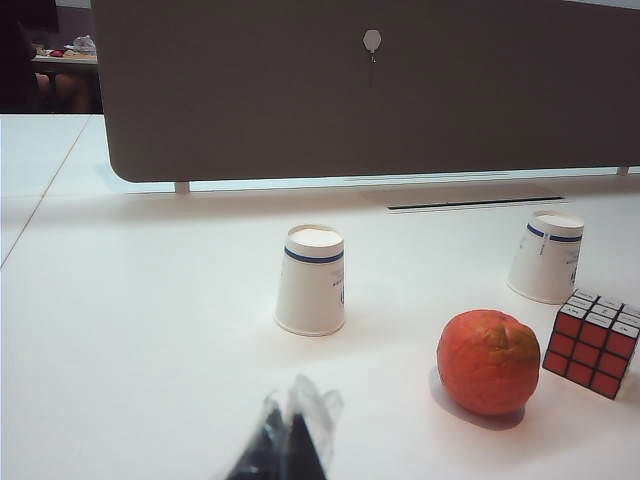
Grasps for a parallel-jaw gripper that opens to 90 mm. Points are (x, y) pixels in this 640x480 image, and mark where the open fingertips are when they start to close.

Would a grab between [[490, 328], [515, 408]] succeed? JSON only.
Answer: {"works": true}

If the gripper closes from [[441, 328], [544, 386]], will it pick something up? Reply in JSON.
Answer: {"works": true}

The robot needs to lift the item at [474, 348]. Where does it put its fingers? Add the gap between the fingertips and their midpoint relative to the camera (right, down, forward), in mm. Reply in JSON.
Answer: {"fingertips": [[429, 350], [547, 370]], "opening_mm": 85, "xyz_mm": [117, 88, 337]}

